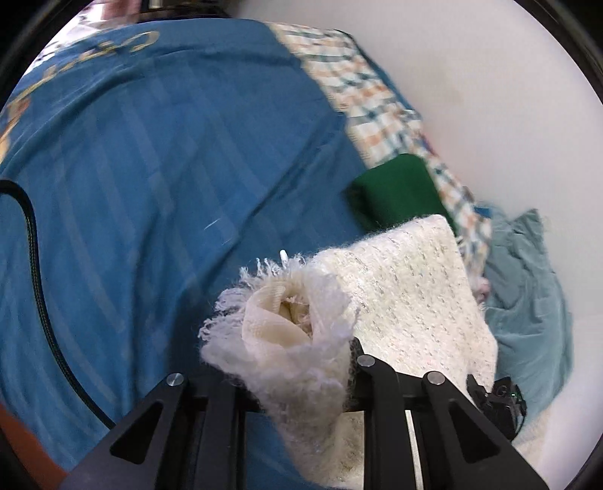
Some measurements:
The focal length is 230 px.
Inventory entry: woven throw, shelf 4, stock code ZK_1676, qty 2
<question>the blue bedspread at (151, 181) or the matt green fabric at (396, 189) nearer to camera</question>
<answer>blue bedspread</answer>
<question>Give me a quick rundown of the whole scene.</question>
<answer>A black gripper is at a cream, textured cloth with a fluffy fringed end. It's over a large blue cloth with faint stripes, with a checkered cloth, a folded dark green piece and a grey-teal cloth off to the right. A pale, plain surface fills the far right, and a dark cable curves in at the left.</answer>
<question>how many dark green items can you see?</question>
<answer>There is one dark green item.</answer>
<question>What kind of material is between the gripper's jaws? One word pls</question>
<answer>Fabric</answer>
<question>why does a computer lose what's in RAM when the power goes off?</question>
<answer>Ordinary RAM is volatile, so it needs constant power to keep its data.</answer>
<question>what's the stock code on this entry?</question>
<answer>ZK_1676</answer>
